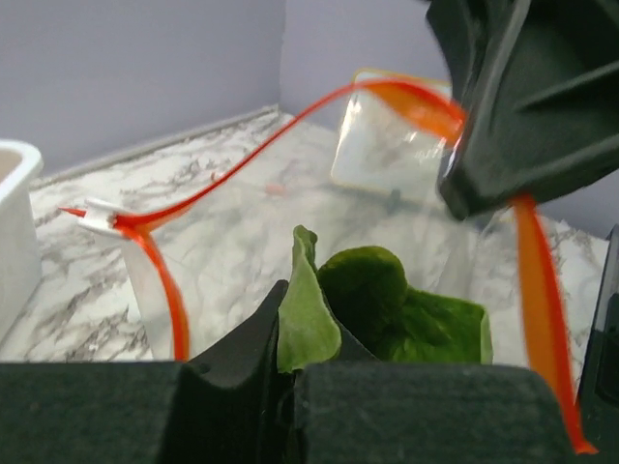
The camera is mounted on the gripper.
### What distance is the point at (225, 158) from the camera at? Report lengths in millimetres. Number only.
751

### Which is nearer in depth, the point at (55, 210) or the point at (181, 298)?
point at (181, 298)

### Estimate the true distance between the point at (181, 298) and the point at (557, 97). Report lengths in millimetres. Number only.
419

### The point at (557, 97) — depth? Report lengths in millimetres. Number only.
125

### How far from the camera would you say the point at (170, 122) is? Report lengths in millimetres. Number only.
793

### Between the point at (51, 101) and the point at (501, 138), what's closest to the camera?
point at (501, 138)

